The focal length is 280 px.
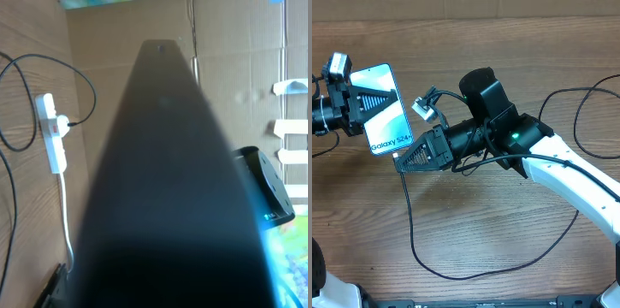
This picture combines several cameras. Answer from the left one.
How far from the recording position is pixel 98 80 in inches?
39.80

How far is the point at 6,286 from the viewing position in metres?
0.47

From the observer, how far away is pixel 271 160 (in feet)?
3.50

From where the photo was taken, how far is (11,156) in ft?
1.72

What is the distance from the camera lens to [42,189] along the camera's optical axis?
0.65 meters

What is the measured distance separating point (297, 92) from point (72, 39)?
827 mm

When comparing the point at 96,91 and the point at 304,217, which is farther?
the point at 304,217

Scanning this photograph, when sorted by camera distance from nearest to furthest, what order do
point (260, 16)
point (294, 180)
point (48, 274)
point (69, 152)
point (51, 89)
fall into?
point (48, 274)
point (51, 89)
point (69, 152)
point (260, 16)
point (294, 180)

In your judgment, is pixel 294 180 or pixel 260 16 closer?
pixel 260 16

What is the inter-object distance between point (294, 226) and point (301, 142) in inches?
13.27

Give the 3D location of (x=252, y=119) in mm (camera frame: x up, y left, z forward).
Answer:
(126, -358, 1036)

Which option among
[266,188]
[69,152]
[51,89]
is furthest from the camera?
[69,152]

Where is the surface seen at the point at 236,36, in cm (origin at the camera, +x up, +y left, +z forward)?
(40.8, -28.4, 98.1)

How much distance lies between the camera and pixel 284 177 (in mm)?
1079

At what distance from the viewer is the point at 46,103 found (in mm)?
664

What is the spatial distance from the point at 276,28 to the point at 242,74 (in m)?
0.19

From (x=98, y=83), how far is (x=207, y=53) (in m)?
0.40

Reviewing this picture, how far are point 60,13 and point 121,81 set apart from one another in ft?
0.99

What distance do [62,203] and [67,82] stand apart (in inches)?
15.88

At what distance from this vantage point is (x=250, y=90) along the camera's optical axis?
101.6cm

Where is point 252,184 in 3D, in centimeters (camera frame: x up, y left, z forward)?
(-2.3, -7.4, 21.8)

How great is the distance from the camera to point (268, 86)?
1.01 m
